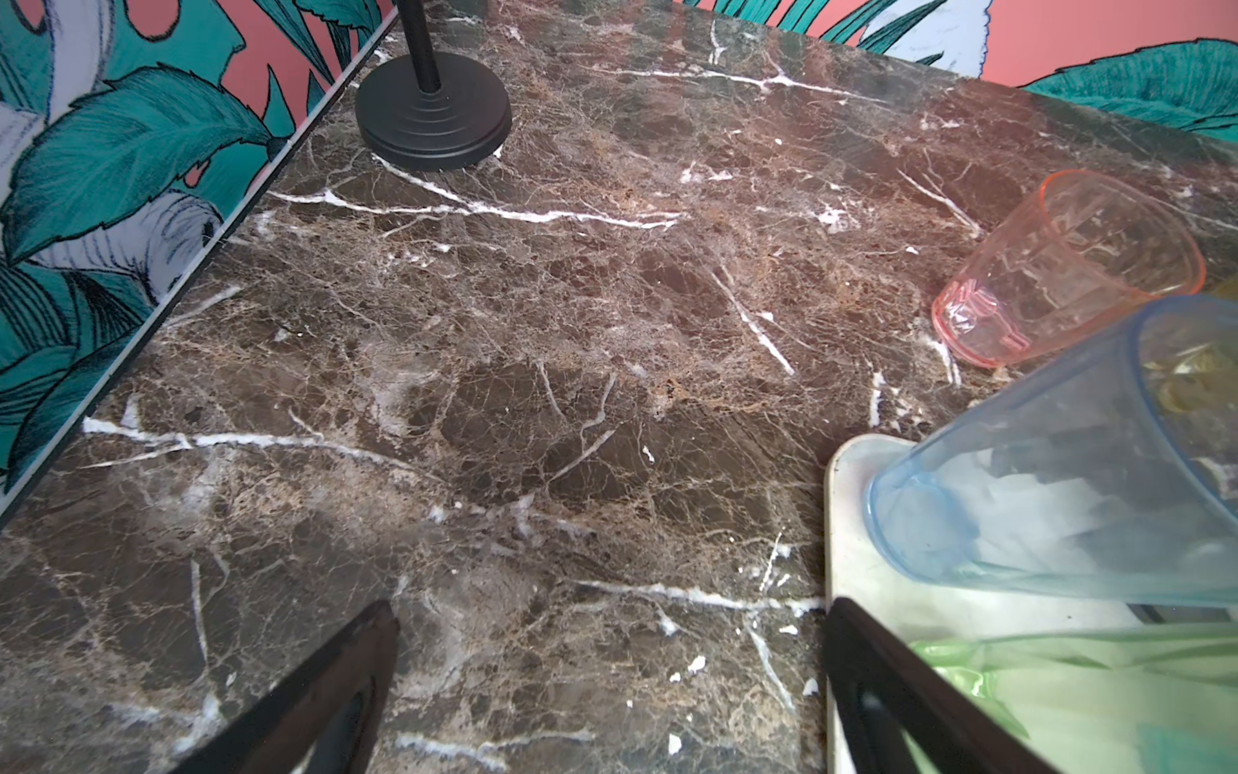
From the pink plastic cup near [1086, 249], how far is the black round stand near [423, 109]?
449mm
